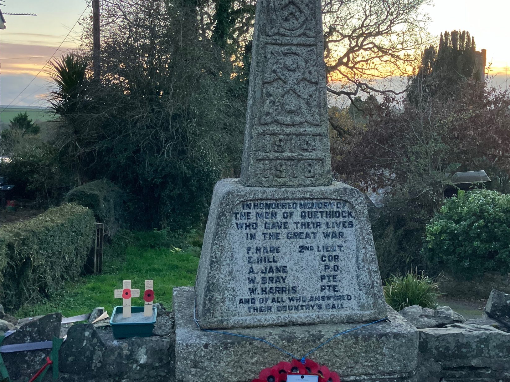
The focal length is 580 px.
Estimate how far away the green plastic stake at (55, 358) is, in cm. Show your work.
Edges: (58, 338), (53, 379)
Physical size ≈ 22.5 cm
Size in pixels = √((58 − 53)² + (379 − 338)²) = 41 px
Distance = focal length × physical size / size in pixels = 580 × 22.5 / 41 = 318.3 cm
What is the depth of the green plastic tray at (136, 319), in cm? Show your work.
Edges: (109, 321), (155, 321)
Physical size ≈ 27.2 cm
Size in pixels = 155 − 109 = 46 px
Distance = focal length × physical size / size in pixels = 580 × 27.2 / 46 = 343.0 cm
